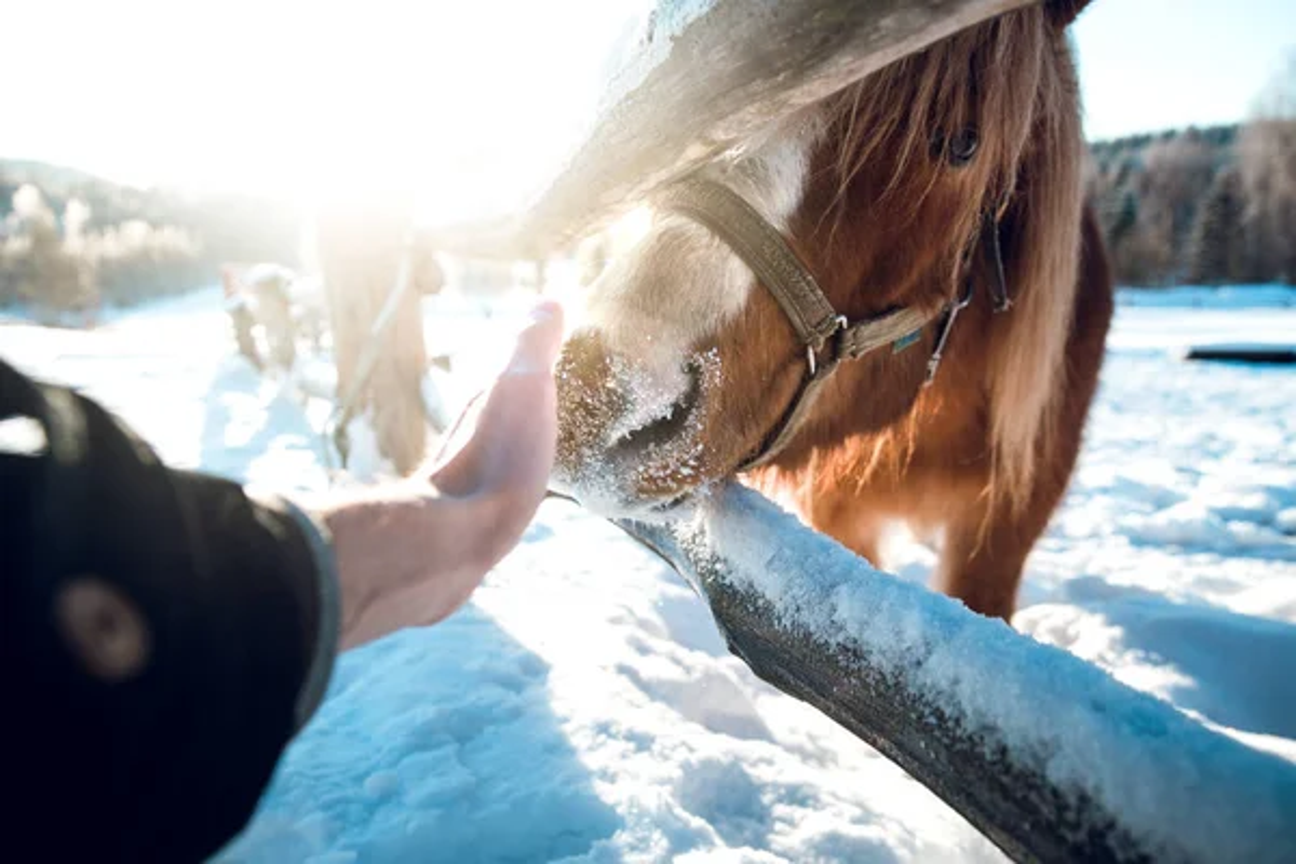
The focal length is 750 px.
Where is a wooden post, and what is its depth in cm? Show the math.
Pixel: (355, 316)
Edges: (353, 199), (402, 474)
Size in pixels = √((402 - 353)² + (474 - 199)²) = 279 px
True size ≈ 59.6 cm
Depth = focal length · true size / size in pixels = 750 · 59.6 / 279 = 160.2 cm
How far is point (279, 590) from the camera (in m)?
0.284
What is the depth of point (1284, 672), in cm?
80.0
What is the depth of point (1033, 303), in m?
0.737
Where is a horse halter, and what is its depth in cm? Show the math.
Pixel: (813, 299)
Edges: (657, 199), (934, 376)
Size in pixels = √((934 - 657)² + (376 - 199)²) = 329 px
True size ≈ 24.9 cm
Depth = focal length · true size / size in pixels = 750 · 24.9 / 329 = 56.8 cm
